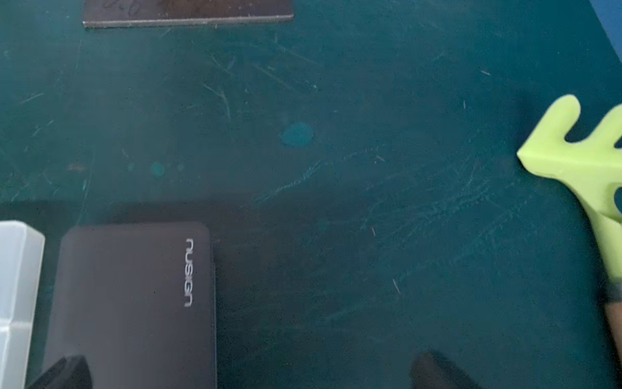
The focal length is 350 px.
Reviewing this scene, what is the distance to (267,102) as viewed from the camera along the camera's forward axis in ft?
0.728

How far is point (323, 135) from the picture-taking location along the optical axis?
223 millimetres

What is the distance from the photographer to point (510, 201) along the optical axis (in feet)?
0.779

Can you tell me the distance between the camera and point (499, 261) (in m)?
0.221

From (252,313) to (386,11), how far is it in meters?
0.226

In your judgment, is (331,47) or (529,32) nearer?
(331,47)

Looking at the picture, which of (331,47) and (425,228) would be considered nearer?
(425,228)

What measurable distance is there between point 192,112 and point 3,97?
0.384 feet

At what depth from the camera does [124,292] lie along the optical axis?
0.470 feet

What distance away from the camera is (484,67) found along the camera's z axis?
275 mm

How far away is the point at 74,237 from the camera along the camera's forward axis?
0.470 ft

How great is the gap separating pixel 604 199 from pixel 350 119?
0.153 meters

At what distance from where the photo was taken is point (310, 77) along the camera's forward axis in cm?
23.7

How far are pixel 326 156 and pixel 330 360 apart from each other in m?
0.106

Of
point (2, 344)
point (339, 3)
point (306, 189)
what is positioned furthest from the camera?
point (339, 3)

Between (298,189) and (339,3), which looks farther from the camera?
(339,3)

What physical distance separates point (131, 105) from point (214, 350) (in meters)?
0.144

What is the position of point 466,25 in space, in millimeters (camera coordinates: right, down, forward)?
(113, -118, 287)

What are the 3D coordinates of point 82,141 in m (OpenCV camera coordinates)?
(-0.135, -0.029, 0.182)

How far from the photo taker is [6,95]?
0.179 meters

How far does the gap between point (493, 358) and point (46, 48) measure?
1.023 feet

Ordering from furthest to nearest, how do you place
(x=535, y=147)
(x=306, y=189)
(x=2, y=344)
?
(x=535, y=147)
(x=306, y=189)
(x=2, y=344)

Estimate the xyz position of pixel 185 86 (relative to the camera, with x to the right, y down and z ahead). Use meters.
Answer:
(-0.082, -0.066, 0.212)
